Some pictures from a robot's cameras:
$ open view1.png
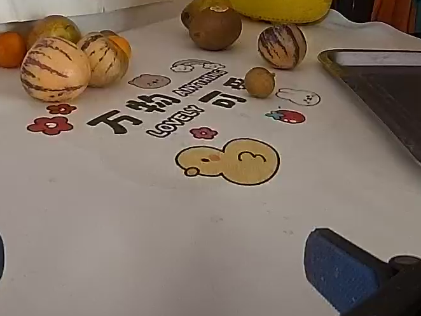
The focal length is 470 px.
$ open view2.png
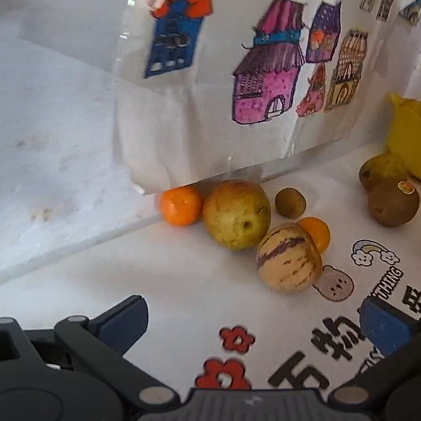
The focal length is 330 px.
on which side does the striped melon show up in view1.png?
left
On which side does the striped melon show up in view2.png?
right
